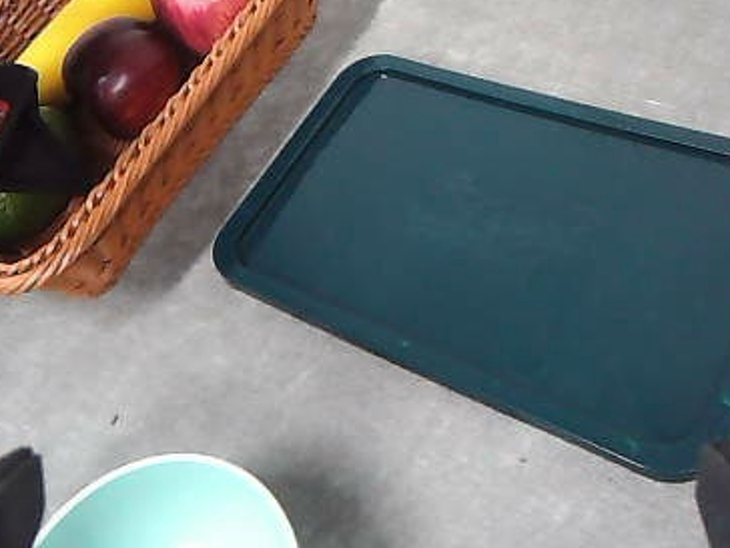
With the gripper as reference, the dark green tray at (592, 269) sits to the right.
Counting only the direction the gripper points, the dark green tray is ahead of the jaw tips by 0.27 m.
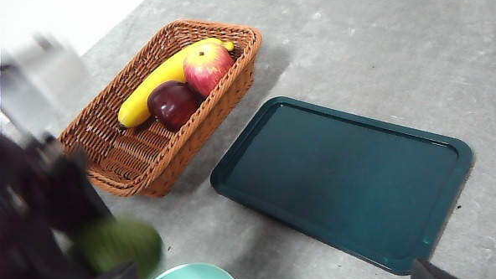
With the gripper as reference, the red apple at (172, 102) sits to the left.
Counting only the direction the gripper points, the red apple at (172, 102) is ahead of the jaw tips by 0.39 m.
